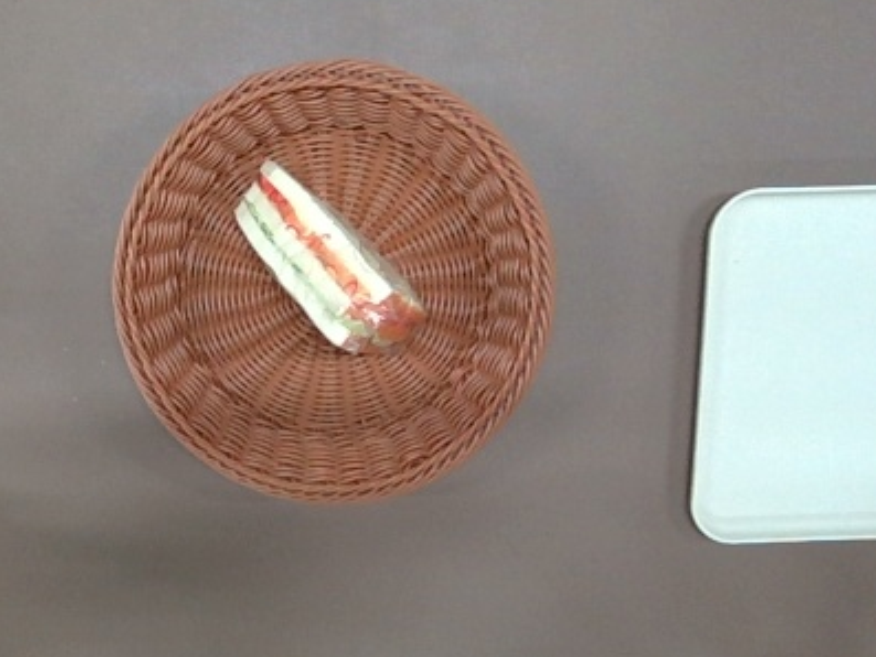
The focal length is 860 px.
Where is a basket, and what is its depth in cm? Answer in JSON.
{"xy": [265, 424], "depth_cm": 63.2}
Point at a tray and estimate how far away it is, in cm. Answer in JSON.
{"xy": [861, 364], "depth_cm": 63.1}
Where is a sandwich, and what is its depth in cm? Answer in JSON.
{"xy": [329, 261], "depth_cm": 51.6}
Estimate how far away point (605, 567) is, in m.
0.671
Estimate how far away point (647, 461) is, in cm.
65.2
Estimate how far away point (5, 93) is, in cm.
60.0
